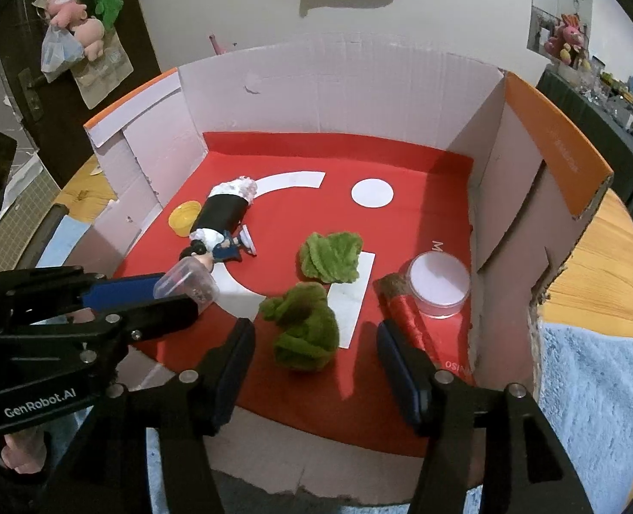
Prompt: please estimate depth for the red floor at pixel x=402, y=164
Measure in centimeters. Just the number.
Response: 20.2

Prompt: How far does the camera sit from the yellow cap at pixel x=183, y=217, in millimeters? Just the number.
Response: 189

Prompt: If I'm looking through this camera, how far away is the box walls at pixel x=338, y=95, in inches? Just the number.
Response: 6.9

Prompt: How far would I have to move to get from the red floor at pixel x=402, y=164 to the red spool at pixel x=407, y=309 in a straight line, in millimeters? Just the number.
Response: 130

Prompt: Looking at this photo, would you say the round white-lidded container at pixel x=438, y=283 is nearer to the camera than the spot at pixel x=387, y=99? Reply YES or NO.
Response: YES

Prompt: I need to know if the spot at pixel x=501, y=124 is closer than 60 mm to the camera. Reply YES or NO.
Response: NO

